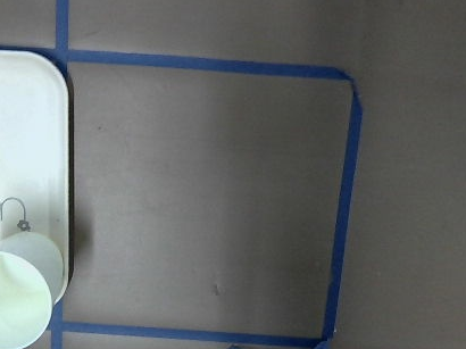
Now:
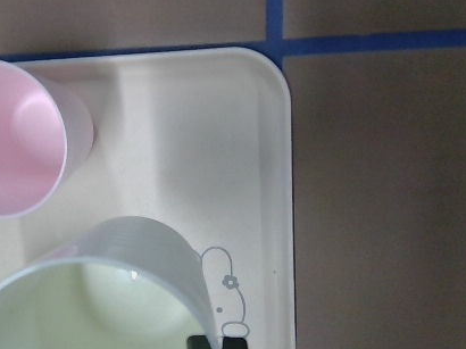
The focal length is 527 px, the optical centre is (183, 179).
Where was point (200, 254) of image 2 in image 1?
[1, 202]
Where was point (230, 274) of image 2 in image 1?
[23, 219]
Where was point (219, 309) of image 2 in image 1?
[14, 247]
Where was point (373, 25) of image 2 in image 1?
[132, 46]
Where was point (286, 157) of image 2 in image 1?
[66, 136]
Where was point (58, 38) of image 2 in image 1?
out of view
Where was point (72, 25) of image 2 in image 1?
out of view
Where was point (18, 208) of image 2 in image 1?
out of view
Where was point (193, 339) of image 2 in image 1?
on the gripper
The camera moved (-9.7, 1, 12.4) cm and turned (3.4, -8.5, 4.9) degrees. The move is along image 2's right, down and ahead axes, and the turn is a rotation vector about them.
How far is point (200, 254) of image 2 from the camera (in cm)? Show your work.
Match in image 1: (1, 202)
Lens distortion: small
With the camera's turn undone = (1, 202) rotated by (-3.4, 8.5, -4.9) degrees = (88, 244)
Parallax in x = 88 − 200 = -112 px
Pixels from centre = 88 − 183 = -95 px
Depth = (focal length × move right − pixels from centre × move ahead) ÷ parallax = (527 × (-9.7) − (-95) × 12.4) ÷ (-112) = (-5111.9 − (-1178)) ÷ (-112) = -3933.9 ÷ (-112) = 35.1 cm
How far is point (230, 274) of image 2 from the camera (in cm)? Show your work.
Match in image 1: (23, 219)
Lens distortion: small
With the camera's turn undone = (23, 219) rotated by (-3.4, 8.5, -4.9) degrees = (110, 259)
Parallax in x = 110 − 230 = -120 px
Pixels from centre = 110 − 183 = -73 px
Depth = (focal length × move right − pixels from centre × move ahead) ÷ parallax = (527 × (-9.7) − (-73) × 12.4) ÷ (-120) = (-5111.9 − (-905.2)) ÷ (-120) = -4206.7 ÷ (-120) = 35.1 cm
